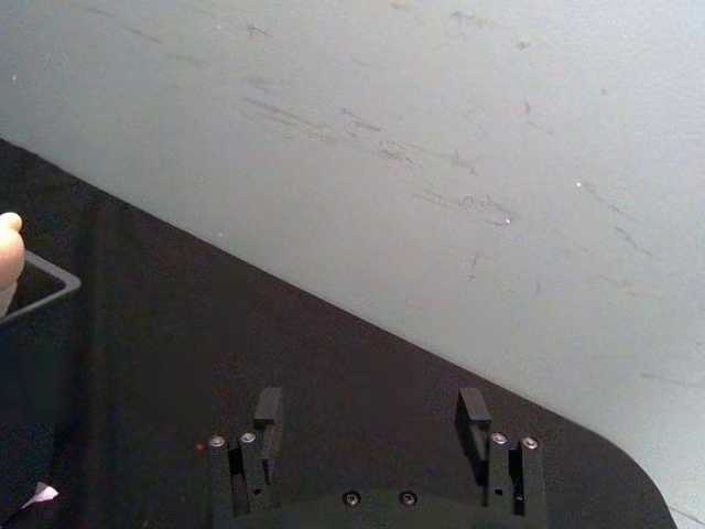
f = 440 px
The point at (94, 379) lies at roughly 27.8 cm from the camera.
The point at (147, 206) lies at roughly 48.9 cm from the camera.
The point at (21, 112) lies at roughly 49.3 cm from the camera.
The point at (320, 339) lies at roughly 39.6 cm from the camera.
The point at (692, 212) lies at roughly 34.1 cm from the camera.
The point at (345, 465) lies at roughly 29.2 cm from the camera.
